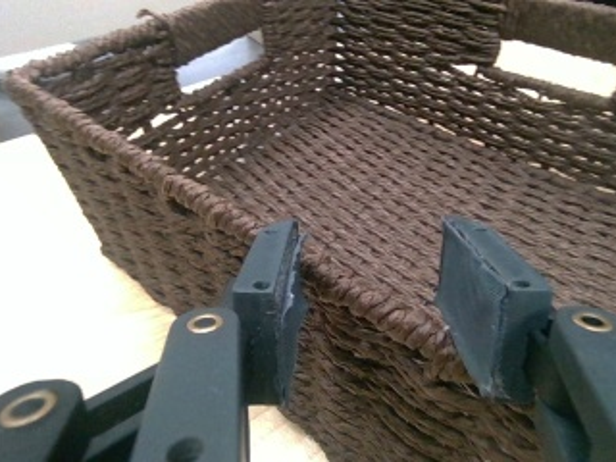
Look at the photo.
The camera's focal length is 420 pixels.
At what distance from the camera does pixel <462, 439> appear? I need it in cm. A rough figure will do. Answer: 10
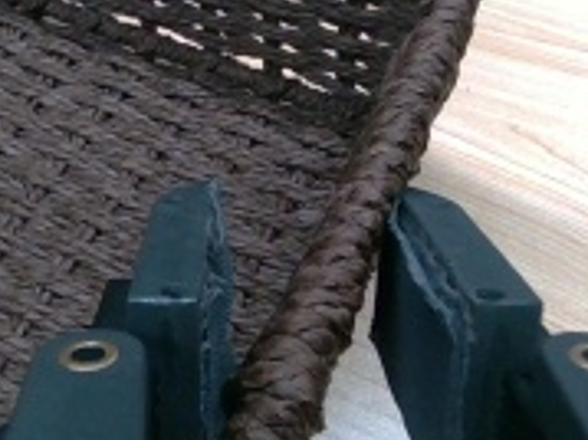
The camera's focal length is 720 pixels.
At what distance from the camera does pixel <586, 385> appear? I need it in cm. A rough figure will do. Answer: 7
